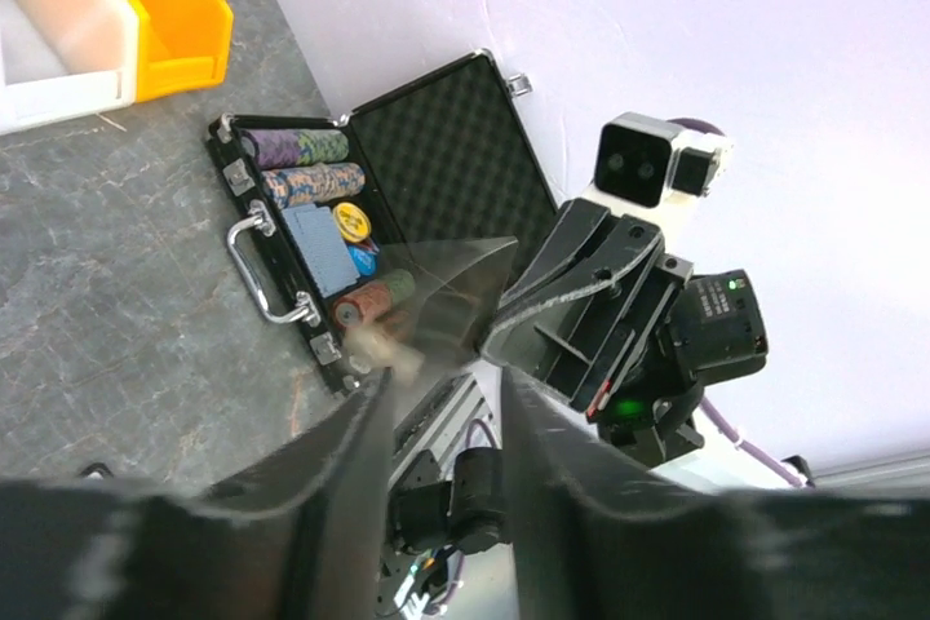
(1) lateral offset of the white bin at (27,61) from the gripper fingers?
Solution: 30.6 cm to the left.
(2) what's the forward distance to the white bin at (27,61) from the fingertips along the gripper's pointing direction
Solution: Around 31.7 cm.
